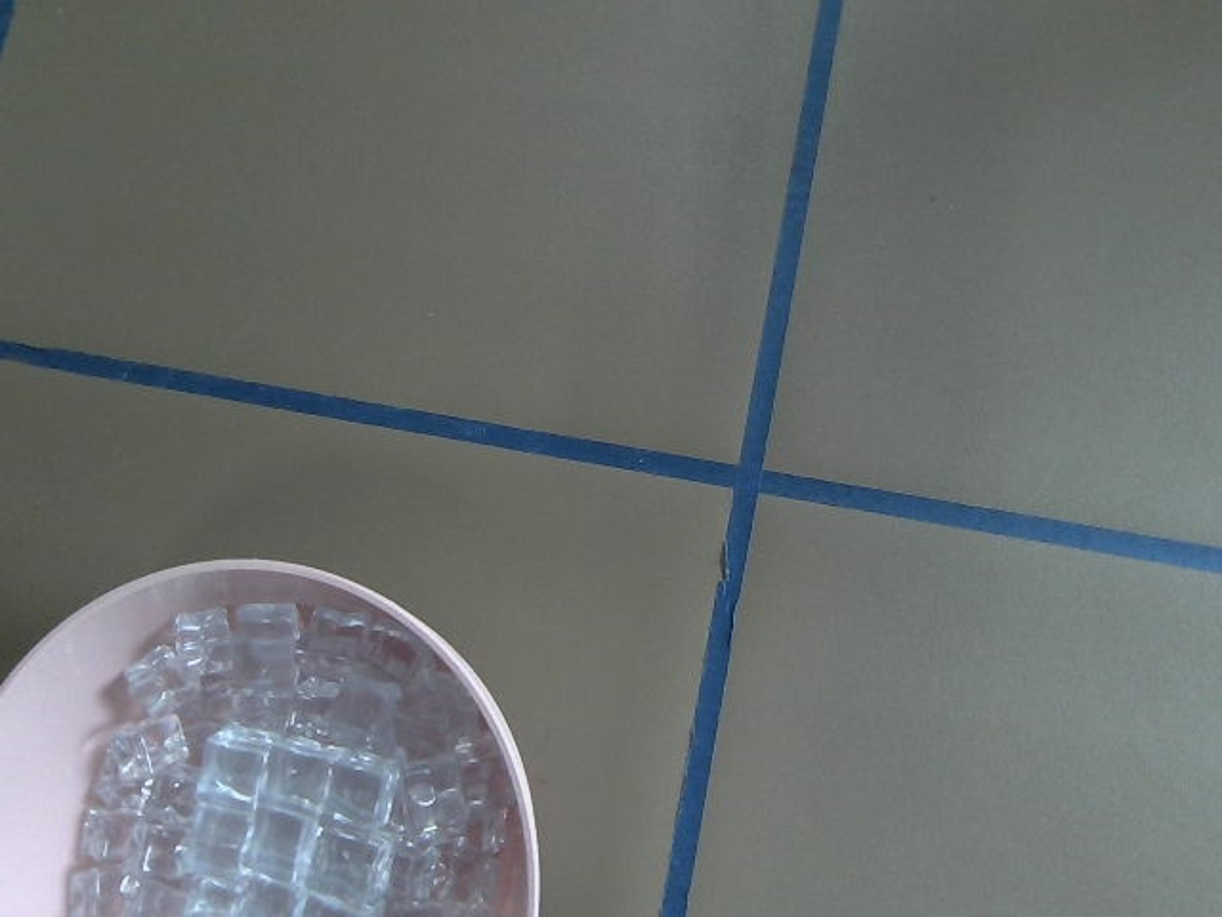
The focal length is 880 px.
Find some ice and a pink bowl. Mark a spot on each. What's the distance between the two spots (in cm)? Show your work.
Ice: pixel (350, 864), depth ≈ 31.9 cm
Pink bowl: pixel (58, 698), depth ≈ 31.7 cm
Offset in the image plane ≈ 12.1 cm
Depth offset = 31.9 - 31.7 = 0.2 cm
Distance = √(offset in the image plane² + depth offset²) = √(12.1² + 0.2²) = 12.1 cm
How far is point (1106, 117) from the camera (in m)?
0.383
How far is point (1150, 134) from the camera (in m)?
0.380
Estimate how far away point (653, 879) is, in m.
0.360
